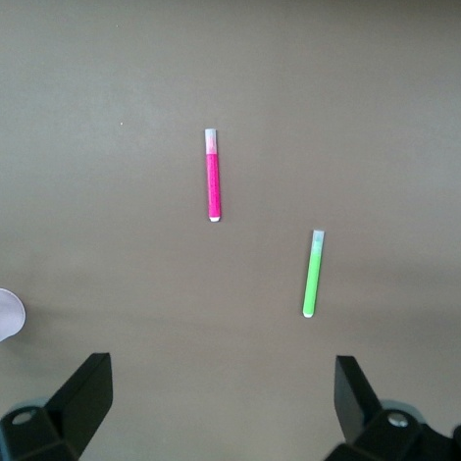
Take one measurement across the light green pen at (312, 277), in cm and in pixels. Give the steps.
Actual size: about 13.3 cm
Edges: (307, 317), (318, 231)
Size in pixels = sqrt((318 - 307)^2 + (317 - 231)^2) = 87 px
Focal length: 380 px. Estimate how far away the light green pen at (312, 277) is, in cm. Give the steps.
Depth = focal length * actual size / size in pixels = 380 * 13.3 / 87 = 58.1 cm
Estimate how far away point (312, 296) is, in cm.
56.8
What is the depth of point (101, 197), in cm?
57.4
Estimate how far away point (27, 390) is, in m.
0.630
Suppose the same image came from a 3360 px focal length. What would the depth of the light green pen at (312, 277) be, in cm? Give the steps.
Depth = focal length * actual size / size in pixels = 3360 * 13.3 / 87 = 513.7 cm
